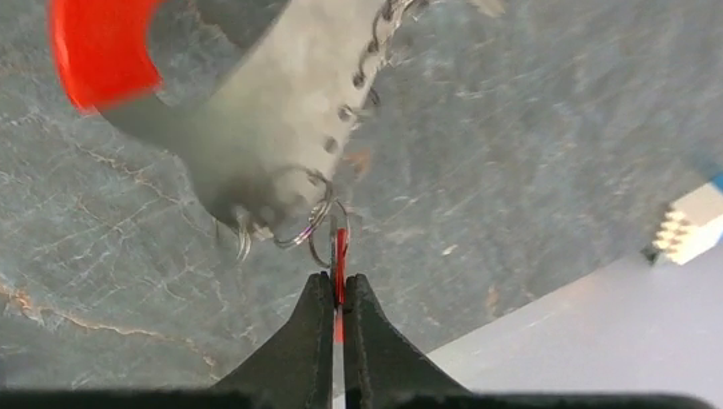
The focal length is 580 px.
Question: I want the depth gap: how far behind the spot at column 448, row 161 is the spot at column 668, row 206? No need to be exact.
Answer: 20 cm.

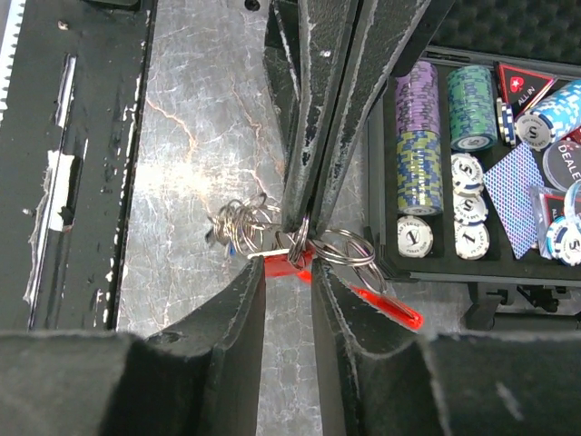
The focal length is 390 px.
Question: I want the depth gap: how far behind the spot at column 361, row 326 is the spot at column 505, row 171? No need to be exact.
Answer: 25 cm.

